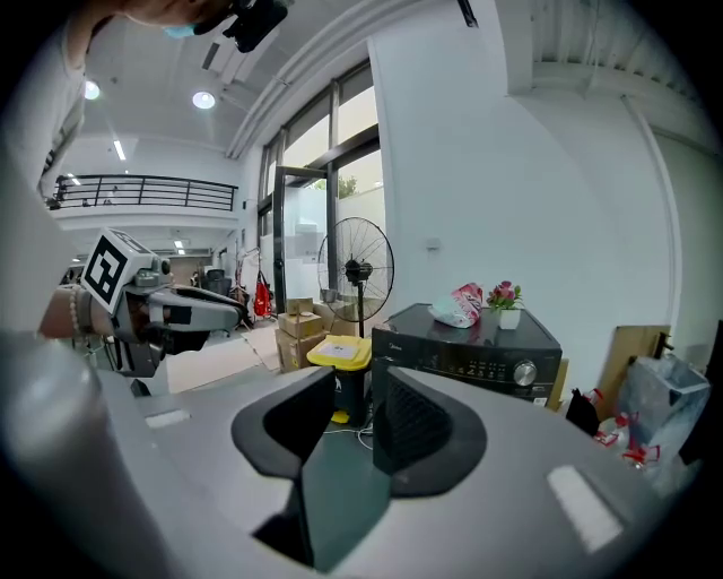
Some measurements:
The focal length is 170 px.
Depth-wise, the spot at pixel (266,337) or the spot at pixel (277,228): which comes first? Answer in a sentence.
Comparing how far the spot at pixel (266,337) and the spot at pixel (277,228) are from the camera, the nearer is the spot at pixel (277,228).

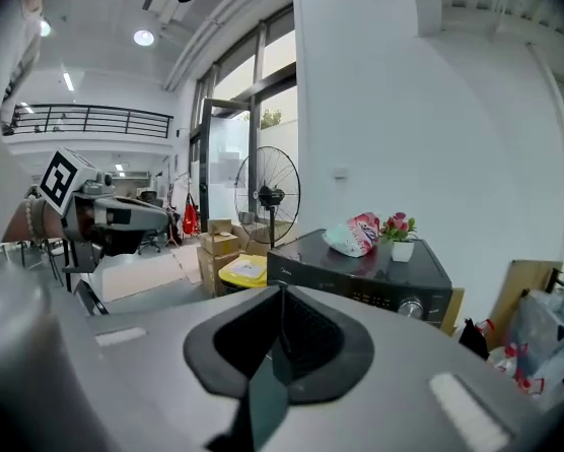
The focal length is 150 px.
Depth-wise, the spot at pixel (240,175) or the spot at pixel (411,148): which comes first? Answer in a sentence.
Comparing how far the spot at pixel (240,175) and the spot at pixel (411,148) are from the camera, the nearer is the spot at pixel (411,148).

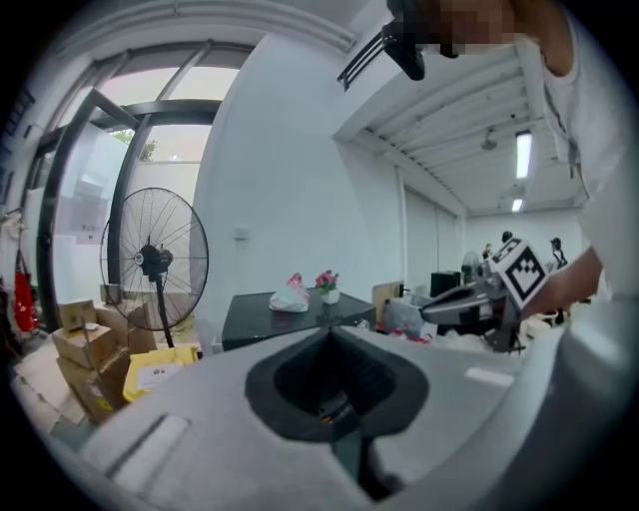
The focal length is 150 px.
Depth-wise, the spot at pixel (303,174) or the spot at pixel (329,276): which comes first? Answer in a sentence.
Comparing how far the spot at pixel (303,174) and the spot at pixel (329,276) are from the camera, the nearer is the spot at pixel (329,276).

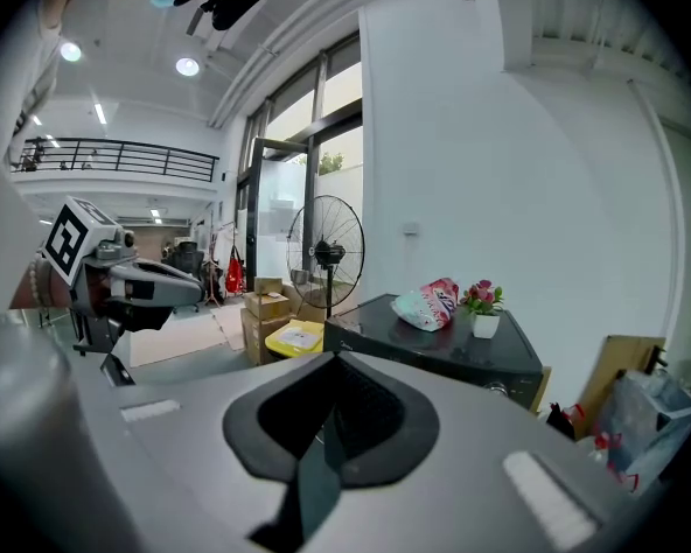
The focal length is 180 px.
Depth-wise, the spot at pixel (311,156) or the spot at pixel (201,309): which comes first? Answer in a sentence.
Comparing how far the spot at pixel (311,156) and the spot at pixel (201,309) are from the camera, the nearer is the spot at pixel (311,156).

